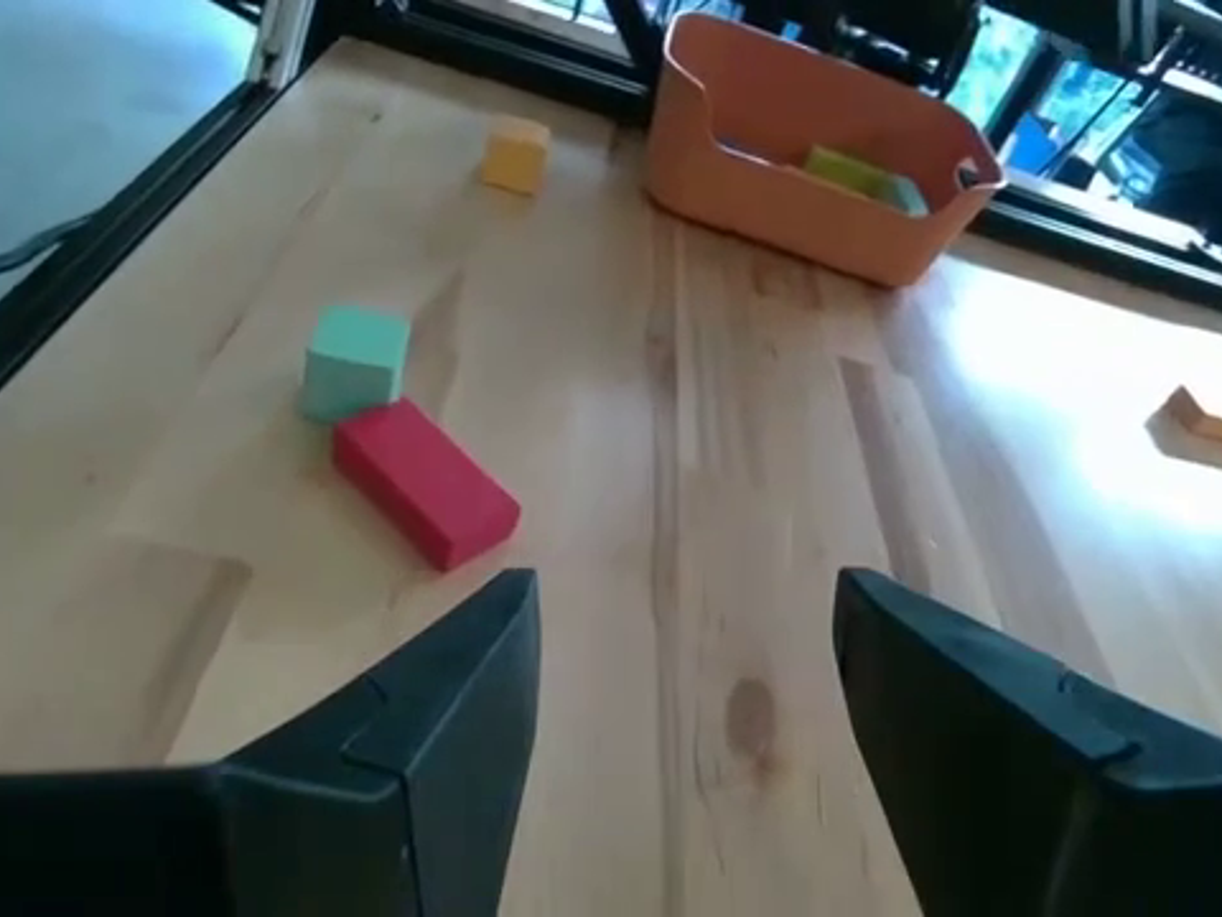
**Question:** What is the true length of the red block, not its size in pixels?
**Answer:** Around 2.5 inches, longest side.

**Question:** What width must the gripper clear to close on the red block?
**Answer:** About 1.2 inches, judging by the image.

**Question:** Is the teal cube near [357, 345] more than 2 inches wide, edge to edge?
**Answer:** nope

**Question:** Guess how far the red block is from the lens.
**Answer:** Estimated at 10.5 inches.

